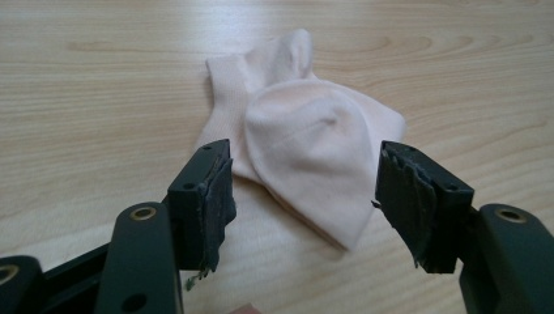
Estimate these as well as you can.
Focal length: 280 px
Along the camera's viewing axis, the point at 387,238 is 13 centimetres out.
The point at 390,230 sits 14 centimetres from the camera.
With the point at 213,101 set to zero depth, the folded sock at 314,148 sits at -3 centimetres.
